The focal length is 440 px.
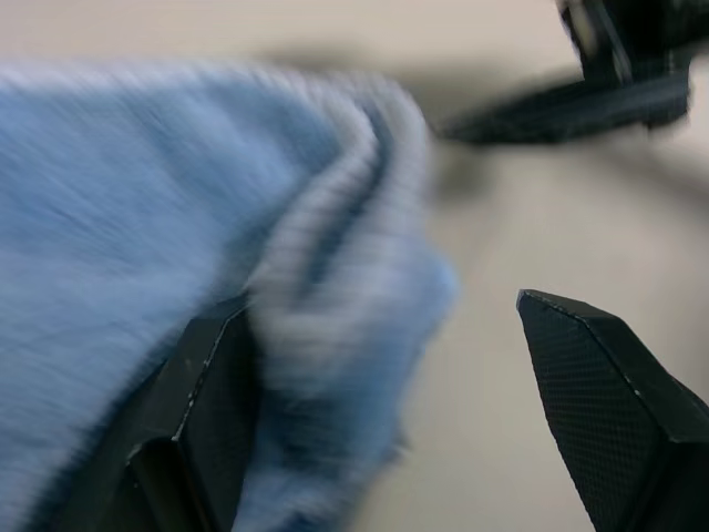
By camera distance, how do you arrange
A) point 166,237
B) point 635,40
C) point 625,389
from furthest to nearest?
1. point 635,40
2. point 166,237
3. point 625,389

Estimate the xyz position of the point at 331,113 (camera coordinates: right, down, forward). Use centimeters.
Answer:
(-0.5, -3.3, 9.4)

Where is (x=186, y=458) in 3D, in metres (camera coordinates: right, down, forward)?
(-0.022, 0.025, 0.058)

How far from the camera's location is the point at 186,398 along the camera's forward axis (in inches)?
2.38

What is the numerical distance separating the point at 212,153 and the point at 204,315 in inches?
1.50

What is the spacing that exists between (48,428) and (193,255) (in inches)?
1.55

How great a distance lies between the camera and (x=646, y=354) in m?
0.069

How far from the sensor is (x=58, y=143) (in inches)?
3.05

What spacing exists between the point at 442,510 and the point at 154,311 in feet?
0.250

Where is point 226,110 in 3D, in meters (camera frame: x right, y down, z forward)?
(-0.027, -0.033, 0.092)

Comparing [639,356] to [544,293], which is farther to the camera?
[544,293]

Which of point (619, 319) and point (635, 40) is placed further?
point (635, 40)

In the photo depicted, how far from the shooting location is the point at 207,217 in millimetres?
93

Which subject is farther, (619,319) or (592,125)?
(592,125)

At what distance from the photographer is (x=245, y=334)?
0.075 metres

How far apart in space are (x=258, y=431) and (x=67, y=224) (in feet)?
0.167

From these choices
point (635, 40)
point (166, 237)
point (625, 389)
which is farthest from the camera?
point (635, 40)

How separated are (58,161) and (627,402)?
10.2 centimetres

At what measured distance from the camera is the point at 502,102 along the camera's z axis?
5.93 inches

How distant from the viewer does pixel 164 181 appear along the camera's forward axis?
8.9cm

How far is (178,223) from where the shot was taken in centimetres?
9.0

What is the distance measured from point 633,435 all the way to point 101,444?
74 mm

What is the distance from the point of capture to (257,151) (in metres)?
0.096
